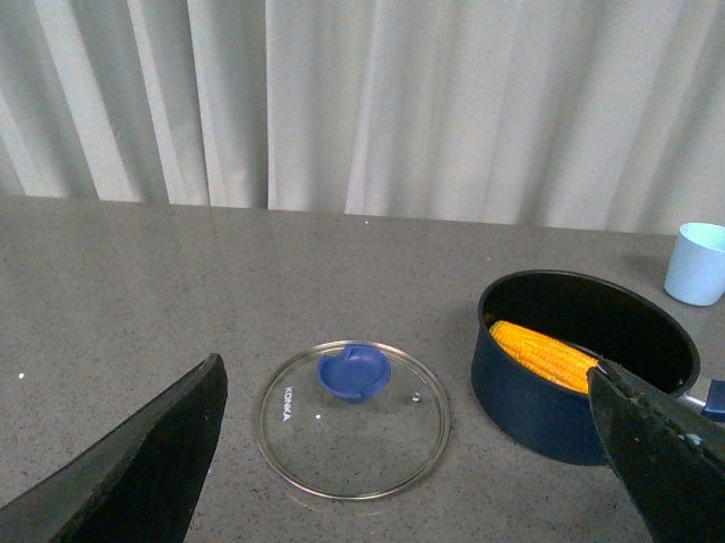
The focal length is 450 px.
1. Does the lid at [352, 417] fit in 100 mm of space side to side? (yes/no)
no
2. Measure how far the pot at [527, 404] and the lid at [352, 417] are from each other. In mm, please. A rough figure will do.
143
